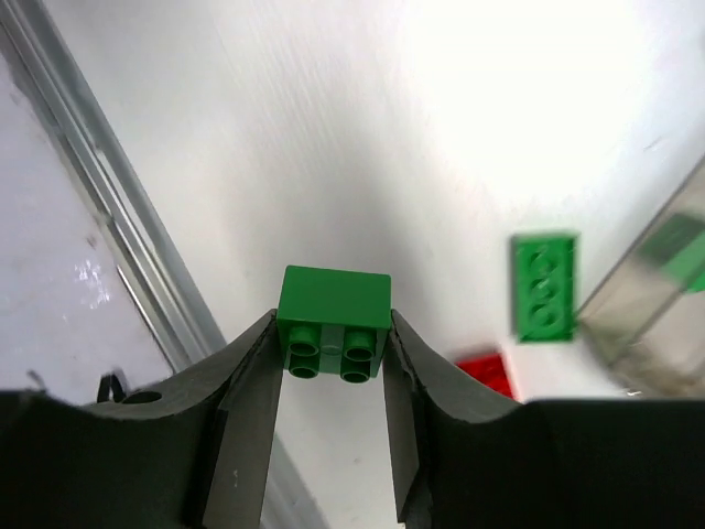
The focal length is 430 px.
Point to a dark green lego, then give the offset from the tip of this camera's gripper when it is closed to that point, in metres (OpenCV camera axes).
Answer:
[333, 315], offset (0.001, -0.005, -0.033)

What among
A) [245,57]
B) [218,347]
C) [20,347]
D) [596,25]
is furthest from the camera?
[20,347]

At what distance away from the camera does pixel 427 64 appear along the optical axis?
0.23 meters

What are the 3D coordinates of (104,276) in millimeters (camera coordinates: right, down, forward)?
(-177, 4, 304)

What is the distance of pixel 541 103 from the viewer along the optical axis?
0.23 meters

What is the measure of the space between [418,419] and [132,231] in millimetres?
282

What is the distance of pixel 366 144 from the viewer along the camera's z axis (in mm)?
249

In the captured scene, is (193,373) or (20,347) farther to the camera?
(20,347)

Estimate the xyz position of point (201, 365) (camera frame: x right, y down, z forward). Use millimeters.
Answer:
(-33, 21, 94)

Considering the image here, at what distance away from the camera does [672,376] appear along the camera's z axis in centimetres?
22.3

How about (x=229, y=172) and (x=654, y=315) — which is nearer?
(x=654, y=315)

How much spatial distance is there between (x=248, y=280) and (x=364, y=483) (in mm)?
174

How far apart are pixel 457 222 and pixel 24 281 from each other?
0.32 m

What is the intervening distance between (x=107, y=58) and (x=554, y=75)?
26.0 centimetres

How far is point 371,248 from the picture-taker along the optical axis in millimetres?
266

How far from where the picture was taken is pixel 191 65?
0.834 feet

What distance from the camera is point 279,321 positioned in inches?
4.62

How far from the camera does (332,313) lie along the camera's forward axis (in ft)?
0.38
